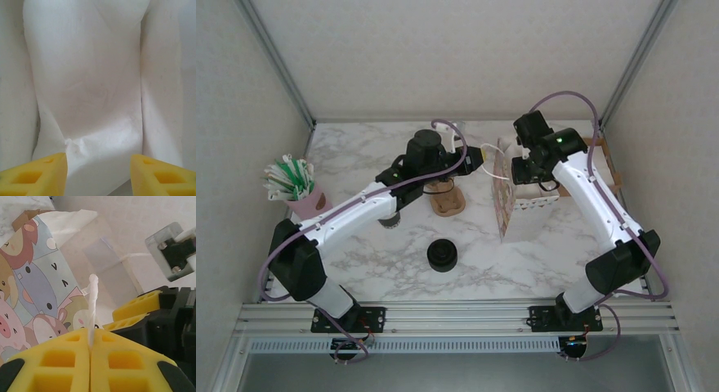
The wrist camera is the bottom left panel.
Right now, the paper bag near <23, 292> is 0.107 m from the gripper tips.
